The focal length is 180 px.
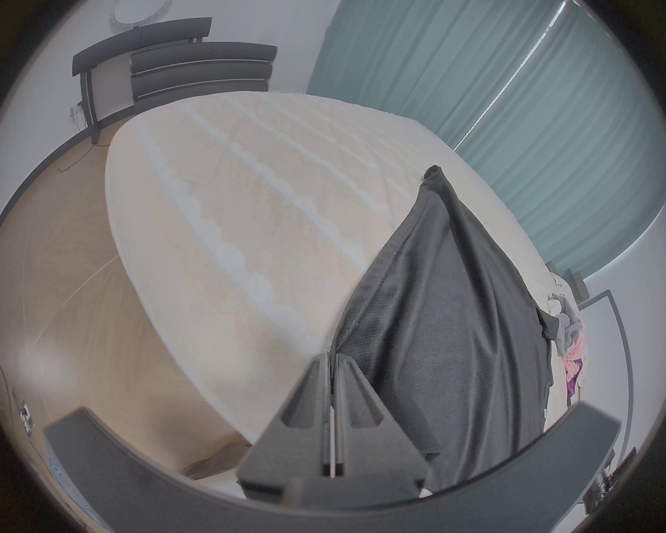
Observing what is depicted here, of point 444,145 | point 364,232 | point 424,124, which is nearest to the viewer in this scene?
point 364,232

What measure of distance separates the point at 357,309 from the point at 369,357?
3.1 cm

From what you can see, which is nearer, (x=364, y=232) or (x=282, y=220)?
(x=282, y=220)

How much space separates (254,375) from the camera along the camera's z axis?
0.285 ft

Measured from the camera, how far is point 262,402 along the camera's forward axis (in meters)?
0.082

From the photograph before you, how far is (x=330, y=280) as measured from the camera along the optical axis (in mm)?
129

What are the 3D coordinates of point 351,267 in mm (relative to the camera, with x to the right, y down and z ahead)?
(15, 1, 140)

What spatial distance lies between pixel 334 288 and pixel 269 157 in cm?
15.9

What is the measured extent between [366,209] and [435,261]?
0.091 metres

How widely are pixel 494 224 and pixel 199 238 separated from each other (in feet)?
2.119

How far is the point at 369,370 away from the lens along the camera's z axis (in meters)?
0.096

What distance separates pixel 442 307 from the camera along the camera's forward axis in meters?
0.144

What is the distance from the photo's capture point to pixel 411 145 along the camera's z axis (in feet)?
1.403

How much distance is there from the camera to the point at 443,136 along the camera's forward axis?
3.529ft

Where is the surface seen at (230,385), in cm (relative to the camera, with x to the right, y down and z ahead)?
(-5.7, 6.7, 8.1)

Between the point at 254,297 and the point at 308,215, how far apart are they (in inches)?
3.25

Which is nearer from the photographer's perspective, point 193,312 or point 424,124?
point 193,312

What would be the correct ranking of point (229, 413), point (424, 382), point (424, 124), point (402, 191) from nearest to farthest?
point (229, 413) → point (424, 382) → point (402, 191) → point (424, 124)

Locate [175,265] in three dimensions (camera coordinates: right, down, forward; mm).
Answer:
(-102, 0, 94)

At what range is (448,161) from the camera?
54.7 cm

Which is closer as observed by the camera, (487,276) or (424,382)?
(424,382)

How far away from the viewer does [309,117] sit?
0.899ft

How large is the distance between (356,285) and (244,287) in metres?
0.079
